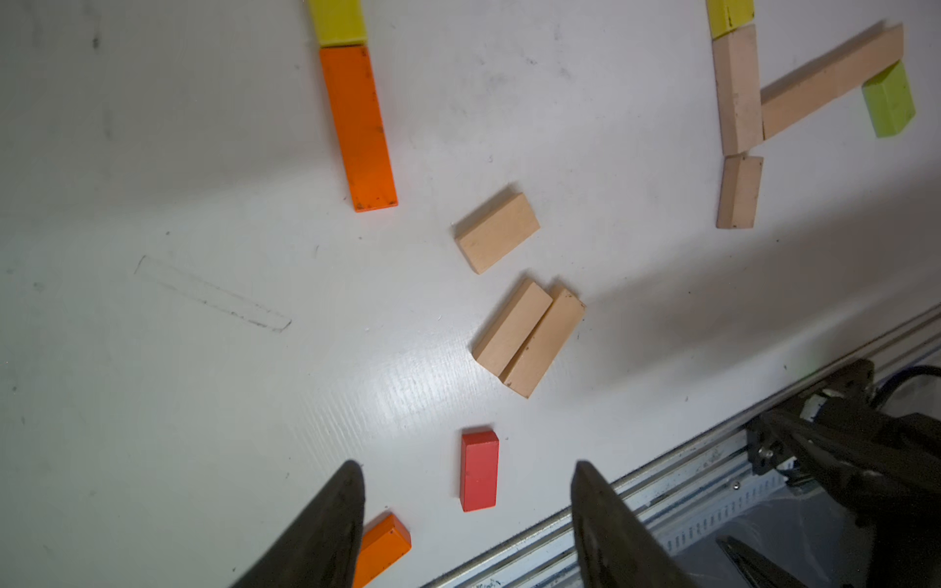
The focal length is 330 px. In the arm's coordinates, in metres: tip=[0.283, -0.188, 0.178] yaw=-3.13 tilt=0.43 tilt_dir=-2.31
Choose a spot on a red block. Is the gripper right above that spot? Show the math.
Red block: at (478, 444)
Going straight down, the gripper lands at: (404, 329)
Offset right in the picture ~ 0.056 m
Offset up in the picture ~ -0.093 m
Picture right, in the arm's axes = (cos(yaw), sin(yaw)) = (cos(-3.13), sin(-3.13)) = (-1.000, -0.012)
Picture up, in the arm's axes = (-sin(yaw), cos(yaw)) = (0.012, -1.000)
Move = offset right * picture right + offset up * picture up = 0.056 * (-1.000, -0.012) + (-0.093) * (0.012, -1.000) = (-0.057, 0.092) m
Goal = tip + move = (0.283, -0.188) + (-0.057, 0.092) = (0.226, -0.096) m
Distance to move = sqrt((-0.057)**2 + 0.092**2) = 0.108 m
Lined up (within 0.02 m)? 0.108 >= 0.02, so no
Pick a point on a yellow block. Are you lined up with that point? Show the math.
Yellow block: at (344, 29)
Going straight down, the gripper lands at: (404, 329)
Offset right in the picture ~ -0.030 m
Offset up in the picture ~ 0.178 m
Picture right, in the arm's axes = (cos(yaw), sin(yaw)) = (cos(-3.13), sin(-3.13)) = (-1.000, -0.012)
Picture up, in the arm's axes = (-sin(yaw), cos(yaw)) = (0.012, -1.000)
Move = offset right * picture right + offset up * picture up = -0.030 * (-1.000, -0.012) + 0.178 * (0.012, -1.000) = (0.032, -0.178) m
Goal = tip + move = (0.283, -0.188) + (0.032, -0.178) = (0.315, -0.366) m
Distance to move = sqrt(0.032**2 + (-0.178)**2) = 0.181 m
Lined up (within 0.02 m)? 0.181 >= 0.02, so no
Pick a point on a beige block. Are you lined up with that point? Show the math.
Beige block: at (498, 346)
Going straight down, the gripper lands at: (404, 329)
Offset right in the picture ~ 0.070 m
Offset up in the picture ~ -0.015 m
Picture right, in the arm's axes = (cos(yaw), sin(yaw)) = (cos(-3.13), sin(-3.13)) = (-1.000, -0.012)
Picture up, in the arm's axes = (-sin(yaw), cos(yaw)) = (0.012, -1.000)
Move = offset right * picture right + offset up * picture up = 0.070 * (-1.000, -0.012) + (-0.015) * (0.012, -1.000) = (-0.070, 0.014) m
Goal = tip + move = (0.283, -0.188) + (-0.070, 0.014) = (0.213, -0.174) m
Distance to move = sqrt((-0.070)**2 + 0.014**2) = 0.071 m
Lined up (within 0.02 m)? 0.071 >= 0.02, so no
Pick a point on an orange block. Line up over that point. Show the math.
Orange block: at (348, 68)
Going straight down, the gripper lands at: (404, 329)
Offset right in the picture ~ -0.030 m
Offset up in the picture ~ 0.159 m
Picture right, in the arm's axes = (cos(yaw), sin(yaw)) = (cos(-3.13), sin(-3.13)) = (-1.000, -0.012)
Picture up, in the arm's axes = (-sin(yaw), cos(yaw)) = (0.012, -1.000)
Move = offset right * picture right + offset up * picture up = -0.030 * (-1.000, -0.012) + 0.159 * (0.012, -1.000) = (0.032, -0.159) m
Goal = tip + move = (0.283, -0.188) + (0.032, -0.159) = (0.315, -0.347) m
Distance to move = sqrt(0.032**2 + (-0.159)**2) = 0.162 m
Lined up before the move (within 0.02 m)? 0.162 >= 0.02, so no
